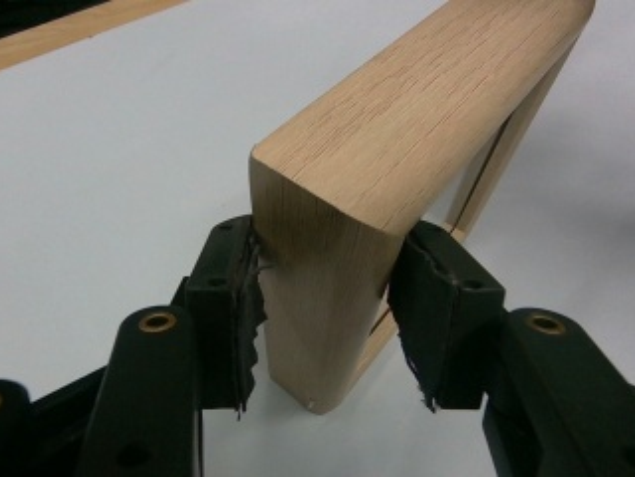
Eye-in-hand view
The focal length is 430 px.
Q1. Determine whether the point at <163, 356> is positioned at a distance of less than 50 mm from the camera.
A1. no

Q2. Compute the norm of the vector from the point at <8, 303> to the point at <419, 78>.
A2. 203 mm

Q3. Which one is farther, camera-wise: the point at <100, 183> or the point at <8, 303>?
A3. the point at <100, 183>

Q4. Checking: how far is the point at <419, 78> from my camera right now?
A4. 98 mm

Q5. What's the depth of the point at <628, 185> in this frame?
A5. 250 mm

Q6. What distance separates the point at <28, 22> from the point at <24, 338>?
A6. 1905 mm

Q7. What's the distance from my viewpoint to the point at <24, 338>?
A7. 181 mm

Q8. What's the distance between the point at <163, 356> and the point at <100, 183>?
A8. 210 mm

